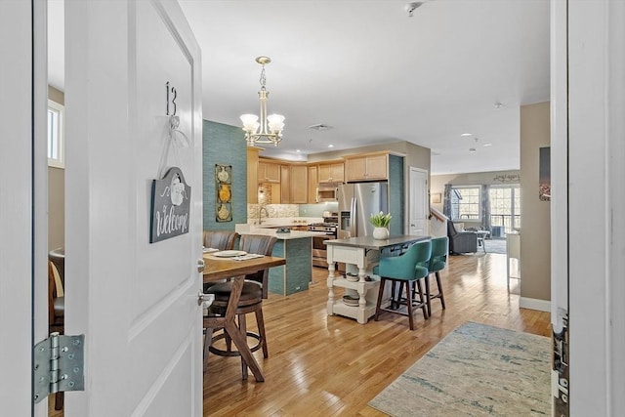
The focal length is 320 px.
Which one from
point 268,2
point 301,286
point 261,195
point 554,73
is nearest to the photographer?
point 554,73

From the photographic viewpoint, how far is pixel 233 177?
5105mm

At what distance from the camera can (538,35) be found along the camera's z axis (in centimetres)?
240

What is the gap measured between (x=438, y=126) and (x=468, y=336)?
3279 millimetres

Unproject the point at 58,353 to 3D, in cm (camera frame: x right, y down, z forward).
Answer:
(-43, 24, 54)

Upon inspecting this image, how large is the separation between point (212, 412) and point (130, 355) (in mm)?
1549

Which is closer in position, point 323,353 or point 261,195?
point 323,353

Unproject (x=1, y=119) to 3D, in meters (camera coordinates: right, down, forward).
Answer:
(-0.42, -0.12, 0.43)

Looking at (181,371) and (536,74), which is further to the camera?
(536,74)

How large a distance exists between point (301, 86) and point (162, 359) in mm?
3067

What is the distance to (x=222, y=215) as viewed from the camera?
490 centimetres

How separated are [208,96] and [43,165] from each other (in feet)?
11.6

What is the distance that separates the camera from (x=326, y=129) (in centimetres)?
528

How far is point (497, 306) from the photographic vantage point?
13.6ft

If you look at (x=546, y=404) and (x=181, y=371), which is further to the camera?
(x=546, y=404)

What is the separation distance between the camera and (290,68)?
9.78 feet

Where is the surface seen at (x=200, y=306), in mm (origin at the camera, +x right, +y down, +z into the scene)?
(-469, 410, 1341)

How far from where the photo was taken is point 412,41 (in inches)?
97.9

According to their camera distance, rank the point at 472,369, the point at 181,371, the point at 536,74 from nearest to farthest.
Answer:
the point at 181,371, the point at 472,369, the point at 536,74

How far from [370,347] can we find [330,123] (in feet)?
10.8

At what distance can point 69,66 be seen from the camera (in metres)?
0.57

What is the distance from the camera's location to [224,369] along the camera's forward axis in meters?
2.50

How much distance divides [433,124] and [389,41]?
9.27ft
